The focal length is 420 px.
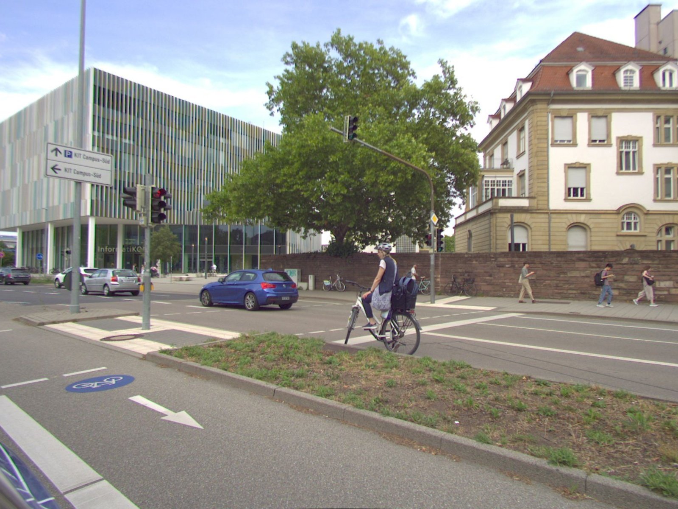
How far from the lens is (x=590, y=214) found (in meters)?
33.2

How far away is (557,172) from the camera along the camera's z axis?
110ft

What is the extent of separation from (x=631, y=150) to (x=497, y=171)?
10.3m

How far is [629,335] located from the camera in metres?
9.81

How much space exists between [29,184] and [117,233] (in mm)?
18444

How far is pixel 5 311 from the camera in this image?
45.3 ft

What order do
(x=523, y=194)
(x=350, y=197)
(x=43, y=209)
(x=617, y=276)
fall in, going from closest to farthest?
1. (x=617, y=276)
2. (x=350, y=197)
3. (x=523, y=194)
4. (x=43, y=209)

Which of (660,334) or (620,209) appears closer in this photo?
(660,334)

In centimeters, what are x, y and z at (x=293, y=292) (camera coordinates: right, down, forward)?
(-147, 119, 1356)

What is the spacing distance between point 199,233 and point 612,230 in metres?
57.5

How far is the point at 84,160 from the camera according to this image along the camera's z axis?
41.2 feet

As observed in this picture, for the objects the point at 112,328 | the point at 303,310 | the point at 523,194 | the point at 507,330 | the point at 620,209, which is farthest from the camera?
the point at 523,194

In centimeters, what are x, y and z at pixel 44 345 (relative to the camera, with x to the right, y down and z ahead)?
(-543, 163, 790)

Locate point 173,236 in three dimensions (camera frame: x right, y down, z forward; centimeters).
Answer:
(-1933, -201, 4987)

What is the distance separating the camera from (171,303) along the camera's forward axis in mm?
18269

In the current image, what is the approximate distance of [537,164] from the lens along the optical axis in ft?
110

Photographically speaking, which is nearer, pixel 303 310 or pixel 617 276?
pixel 303 310

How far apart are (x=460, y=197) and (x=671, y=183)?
18.9 m

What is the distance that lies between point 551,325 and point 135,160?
64.8 metres

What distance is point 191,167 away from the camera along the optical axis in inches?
2795

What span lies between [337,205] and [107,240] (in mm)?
60743

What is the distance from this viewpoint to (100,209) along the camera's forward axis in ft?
195
